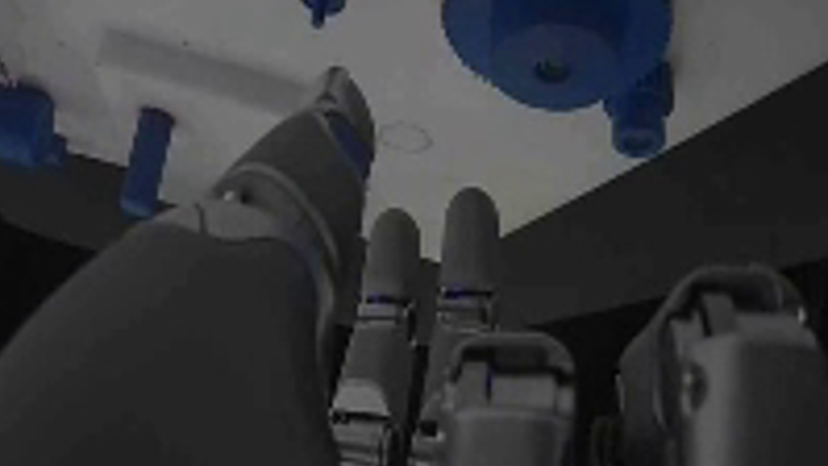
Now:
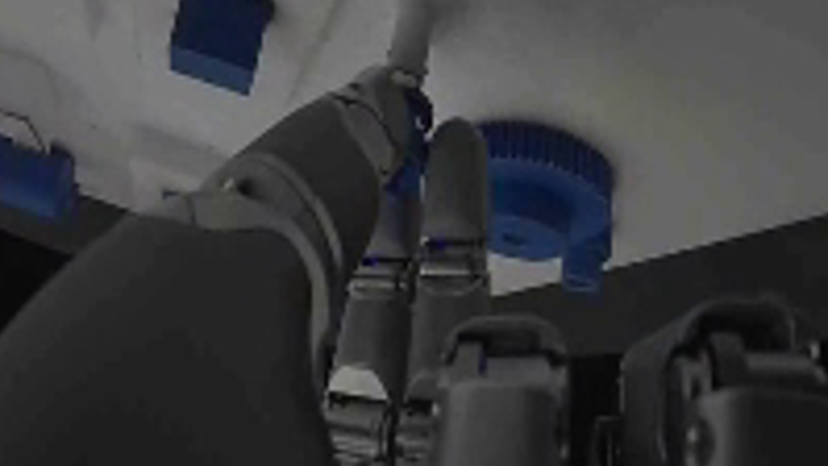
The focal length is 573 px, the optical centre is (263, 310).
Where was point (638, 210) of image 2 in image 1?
[702, 34]
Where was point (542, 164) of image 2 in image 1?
out of view
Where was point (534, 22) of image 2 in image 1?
out of view
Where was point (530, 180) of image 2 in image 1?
out of view
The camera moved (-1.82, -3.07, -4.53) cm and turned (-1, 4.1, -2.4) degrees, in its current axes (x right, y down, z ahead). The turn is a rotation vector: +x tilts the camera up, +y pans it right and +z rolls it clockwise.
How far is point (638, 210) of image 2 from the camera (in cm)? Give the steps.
Same point in image 1: (702, 34)
Lens distortion: too large to triangulate
Depth by eye: about 17.9 cm
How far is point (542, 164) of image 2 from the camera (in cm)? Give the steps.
Same point in image 1: out of view, so can't triangulate
Depth by eye: about 15.6 cm
